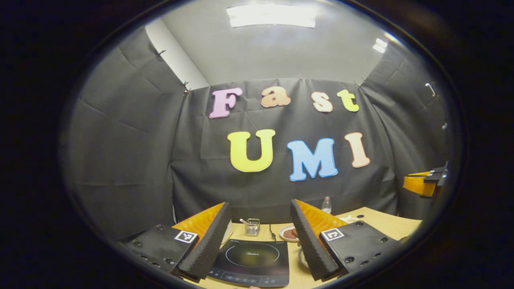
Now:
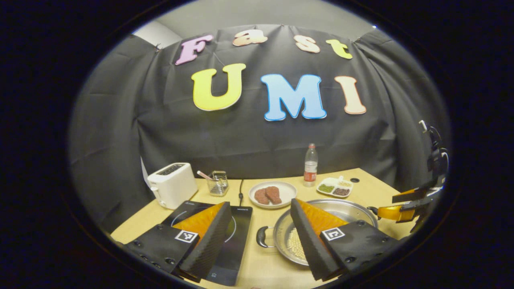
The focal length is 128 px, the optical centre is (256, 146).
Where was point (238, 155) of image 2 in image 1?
[268, 207]
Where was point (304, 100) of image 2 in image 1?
[320, 162]
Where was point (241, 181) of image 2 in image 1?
[270, 225]
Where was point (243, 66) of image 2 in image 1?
[273, 132]
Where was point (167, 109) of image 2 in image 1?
[204, 162]
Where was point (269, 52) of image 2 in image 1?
[292, 116]
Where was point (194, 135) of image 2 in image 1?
[231, 190]
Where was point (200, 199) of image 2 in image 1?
[238, 237]
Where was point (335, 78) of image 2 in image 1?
[345, 137]
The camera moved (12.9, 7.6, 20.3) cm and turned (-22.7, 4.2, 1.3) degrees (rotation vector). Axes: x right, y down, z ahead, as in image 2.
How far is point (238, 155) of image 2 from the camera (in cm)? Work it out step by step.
Match in image 1: (268, 207)
Lens distortion: too large to triangulate
Depth ≈ 73.9 cm
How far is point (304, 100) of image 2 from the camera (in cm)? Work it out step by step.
Match in image 1: (320, 162)
Lens distortion: too large to triangulate
Depth ≈ 66.8 cm
